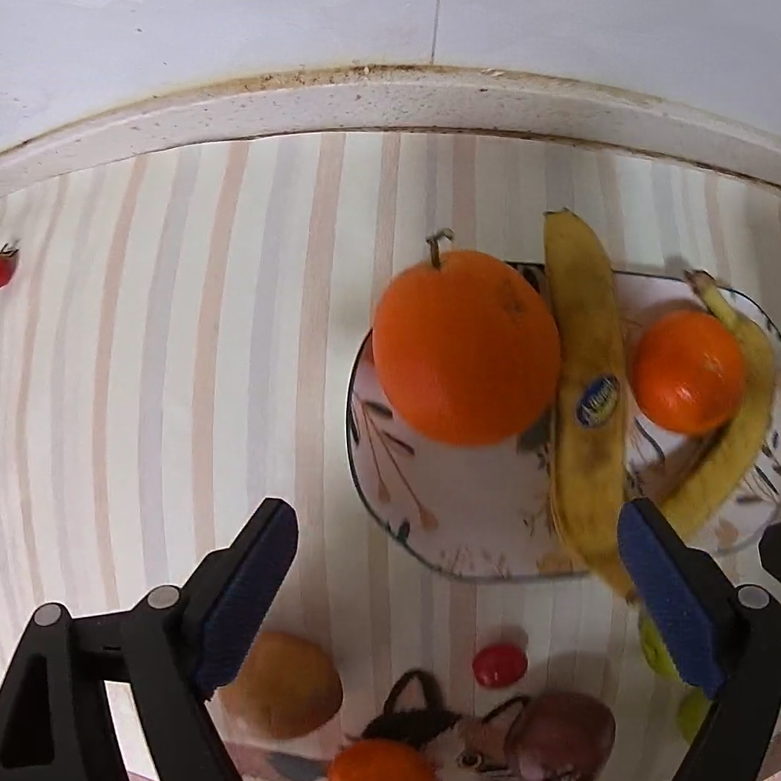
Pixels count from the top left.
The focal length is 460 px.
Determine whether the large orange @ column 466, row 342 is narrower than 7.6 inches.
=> yep
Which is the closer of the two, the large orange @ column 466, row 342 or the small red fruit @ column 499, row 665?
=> large orange
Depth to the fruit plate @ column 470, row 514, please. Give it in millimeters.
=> 226
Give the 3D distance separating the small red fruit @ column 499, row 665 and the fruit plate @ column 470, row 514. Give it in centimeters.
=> 8.7
